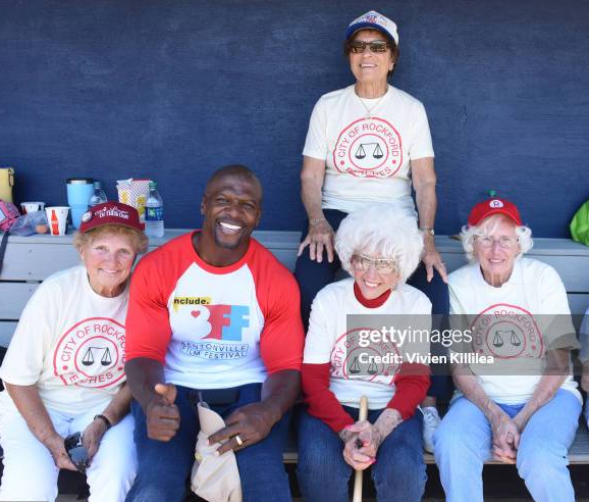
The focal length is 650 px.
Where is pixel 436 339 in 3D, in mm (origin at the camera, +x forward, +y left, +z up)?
(2592, -564, -350)

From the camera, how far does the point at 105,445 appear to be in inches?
85.3

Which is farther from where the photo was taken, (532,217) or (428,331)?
(532,217)

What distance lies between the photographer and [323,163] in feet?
9.53

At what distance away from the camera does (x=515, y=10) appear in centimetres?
330

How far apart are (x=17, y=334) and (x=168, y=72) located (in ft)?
5.48

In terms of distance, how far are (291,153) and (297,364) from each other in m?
1.46

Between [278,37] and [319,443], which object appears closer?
[319,443]

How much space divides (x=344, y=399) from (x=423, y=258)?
699 millimetres

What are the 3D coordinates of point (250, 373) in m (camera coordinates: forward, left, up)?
(2.34, 0.16, -0.44)

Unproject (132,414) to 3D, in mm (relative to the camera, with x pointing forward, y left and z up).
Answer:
(2277, 565, -572)

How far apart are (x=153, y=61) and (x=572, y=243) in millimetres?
2337

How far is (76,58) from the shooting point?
3.34m

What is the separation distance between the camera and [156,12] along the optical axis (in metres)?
3.30

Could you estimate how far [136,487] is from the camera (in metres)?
1.95

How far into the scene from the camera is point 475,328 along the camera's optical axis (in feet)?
8.43

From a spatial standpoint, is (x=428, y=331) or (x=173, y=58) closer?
(x=428, y=331)

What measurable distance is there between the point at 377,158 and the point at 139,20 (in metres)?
1.44

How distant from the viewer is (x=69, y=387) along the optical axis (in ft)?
7.63

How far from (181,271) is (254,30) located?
1556 mm

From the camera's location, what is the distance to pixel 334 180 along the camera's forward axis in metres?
2.93
